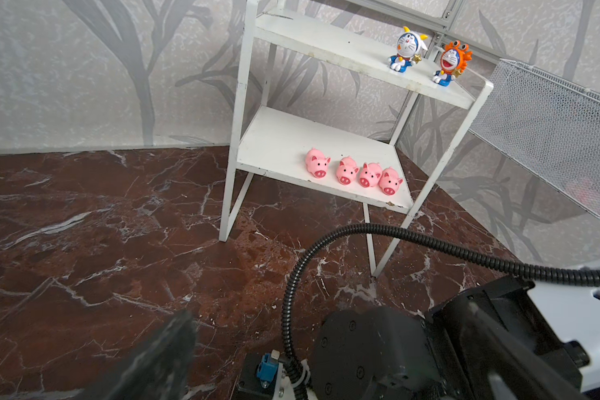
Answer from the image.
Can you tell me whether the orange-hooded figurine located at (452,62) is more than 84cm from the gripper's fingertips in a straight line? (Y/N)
N
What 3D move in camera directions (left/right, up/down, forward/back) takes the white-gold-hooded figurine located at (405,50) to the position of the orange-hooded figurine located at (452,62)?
right by 6.1cm, then down by 1.0cm, then forward by 1.1cm
